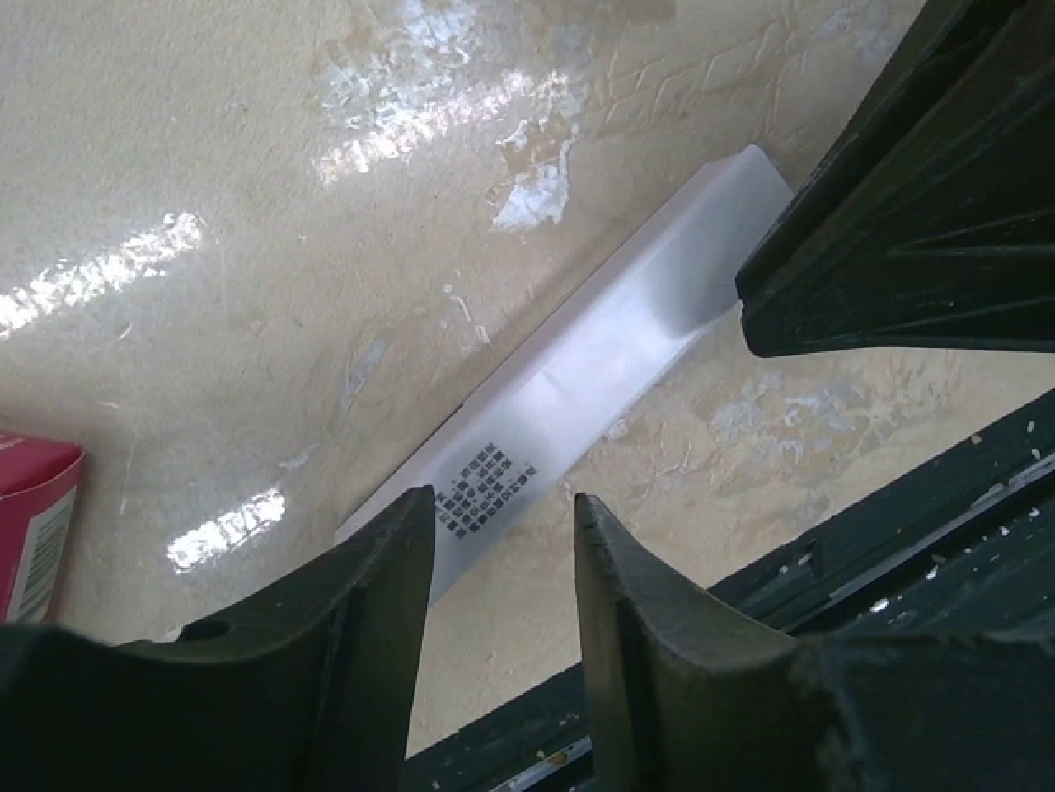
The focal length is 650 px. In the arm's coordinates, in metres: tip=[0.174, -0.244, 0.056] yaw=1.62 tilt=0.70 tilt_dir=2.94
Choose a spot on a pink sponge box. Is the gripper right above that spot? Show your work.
Pink sponge box: pixel (38, 469)
Spot straight below the gripper: (490, 484)
Offset right in the picture ≈ -0.104 m
Offset up in the picture ≈ 0.009 m
Picture right, in the arm's axes = (cos(yaw), sin(yaw)) = (cos(1.62), sin(1.62)) = (-0.049, 0.999)
Picture up, in the arm's axes = (-sin(yaw), cos(yaw)) = (-0.999, -0.049)
Move = offset right · picture right + offset up · picture up = -0.104 · (-0.049, 0.999) + 0.009 · (-0.999, -0.049) = (-0.004, -0.104) m
Target = tip + move = (0.174, -0.244) + (-0.004, -0.104) = (0.170, -0.348) m
Length of the move = √((-0.004)² + (-0.104)²) = 0.104 m
Lined up (within 0.02 m)? 0.104 ≥ 0.02, so no
